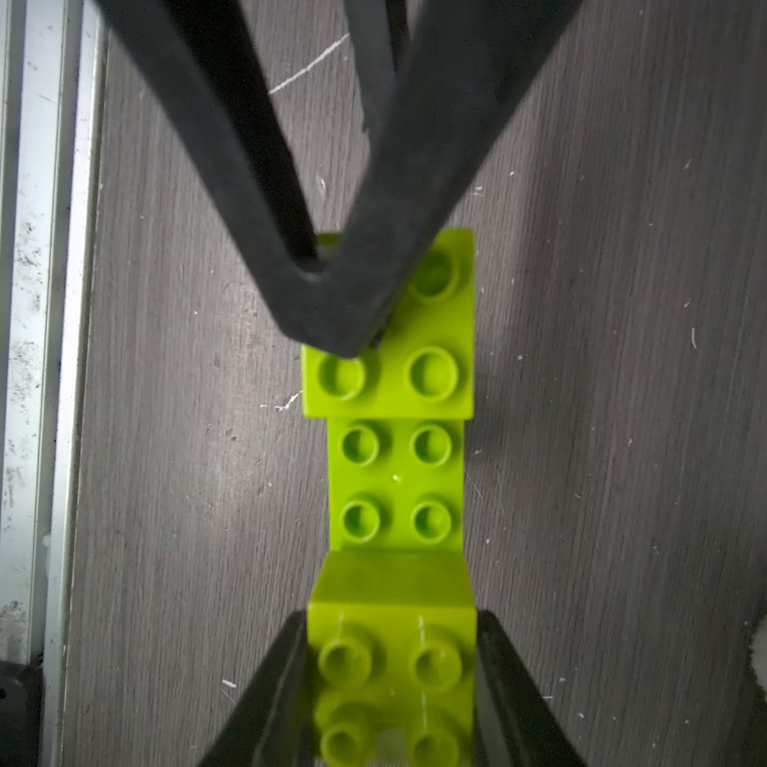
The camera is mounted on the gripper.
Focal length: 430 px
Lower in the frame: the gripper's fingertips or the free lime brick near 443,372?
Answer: the gripper's fingertips
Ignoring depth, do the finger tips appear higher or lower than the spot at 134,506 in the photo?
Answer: lower
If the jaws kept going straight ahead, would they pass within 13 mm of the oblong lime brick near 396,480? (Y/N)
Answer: N
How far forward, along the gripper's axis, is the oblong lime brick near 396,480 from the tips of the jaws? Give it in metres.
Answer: approx. 0.014 m
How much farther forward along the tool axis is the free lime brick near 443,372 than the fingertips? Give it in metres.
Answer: approx. 0.008 m
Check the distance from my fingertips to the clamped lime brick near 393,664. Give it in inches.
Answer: approx. 0.7 in
